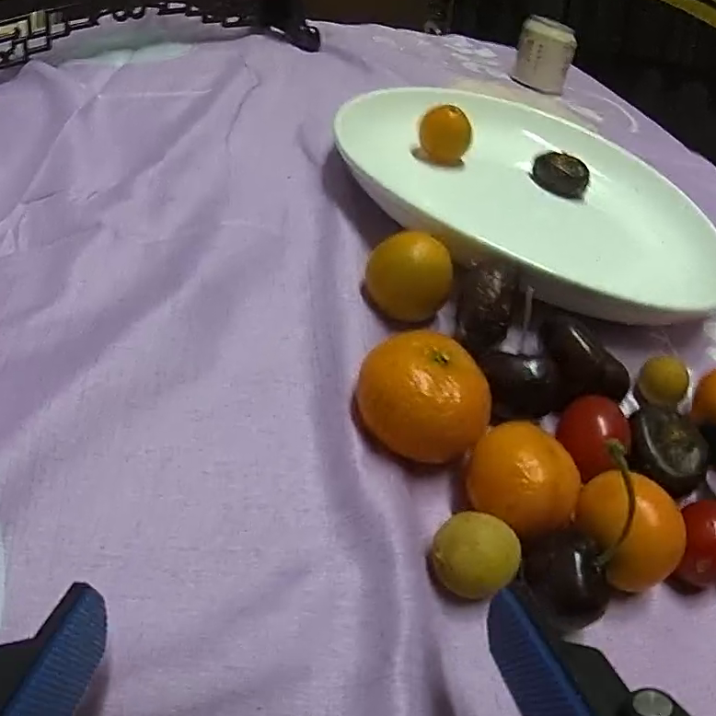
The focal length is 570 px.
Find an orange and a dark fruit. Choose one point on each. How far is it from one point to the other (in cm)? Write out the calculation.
Orange: pixel (420, 389), depth ≈ 16.8 cm
Dark fruit: pixel (670, 452), depth ≈ 17.7 cm
Difference across the image ≈ 10.4 cm
Depth difference = 17.7 − 16.8 = 0.9 cm
Total distance = √(difference across the image² + depth difference²) = √(10.4² + 0.9²) = 10.4 cm
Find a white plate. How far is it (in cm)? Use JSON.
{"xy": [629, 252], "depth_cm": 29.1}
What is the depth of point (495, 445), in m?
0.164
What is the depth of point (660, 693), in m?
0.068
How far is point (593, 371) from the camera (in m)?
0.189
